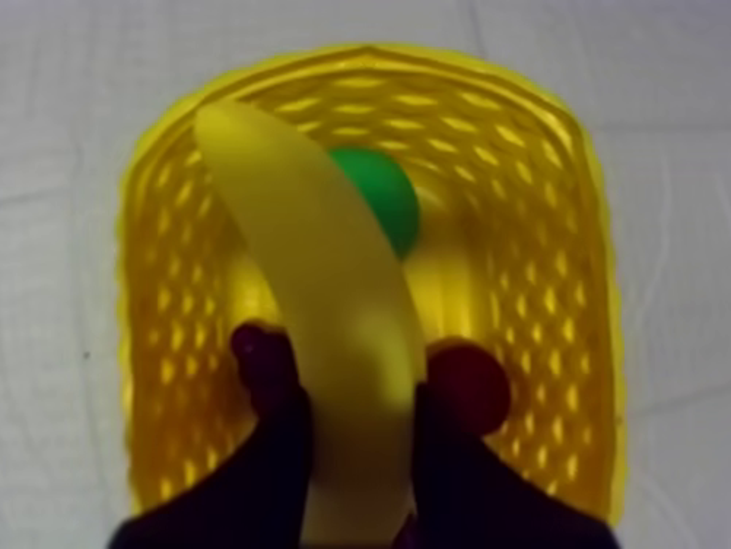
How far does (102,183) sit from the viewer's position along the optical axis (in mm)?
282

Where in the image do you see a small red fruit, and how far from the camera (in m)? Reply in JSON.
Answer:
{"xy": [472, 383], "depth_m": 0.245}

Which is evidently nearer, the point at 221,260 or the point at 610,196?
the point at 221,260

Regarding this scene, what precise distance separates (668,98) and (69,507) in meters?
0.44

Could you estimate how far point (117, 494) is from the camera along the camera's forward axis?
26.0 centimetres

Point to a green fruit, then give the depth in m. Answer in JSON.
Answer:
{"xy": [385, 194], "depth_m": 0.234}

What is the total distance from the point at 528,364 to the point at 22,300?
0.27m

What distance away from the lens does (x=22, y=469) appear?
25.6cm

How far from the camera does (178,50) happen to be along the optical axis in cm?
29.6

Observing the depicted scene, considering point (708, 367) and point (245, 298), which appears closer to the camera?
point (245, 298)

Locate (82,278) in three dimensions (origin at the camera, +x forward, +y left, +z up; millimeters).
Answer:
(274, 150, -2)

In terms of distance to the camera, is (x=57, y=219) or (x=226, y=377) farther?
(x=57, y=219)

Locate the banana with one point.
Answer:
[301, 248]

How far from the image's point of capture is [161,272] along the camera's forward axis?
7.74 inches

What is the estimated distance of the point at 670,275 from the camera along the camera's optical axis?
0.31 m

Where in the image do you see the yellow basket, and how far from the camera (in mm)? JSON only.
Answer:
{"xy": [579, 206], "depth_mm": 205}

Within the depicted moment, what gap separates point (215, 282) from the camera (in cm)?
23.8

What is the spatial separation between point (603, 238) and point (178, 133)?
156 millimetres

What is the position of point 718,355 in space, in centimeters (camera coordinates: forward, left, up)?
(30.2, -22.0, -5.1)

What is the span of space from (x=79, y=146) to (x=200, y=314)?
14.0 centimetres

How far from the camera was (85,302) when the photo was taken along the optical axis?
273 mm
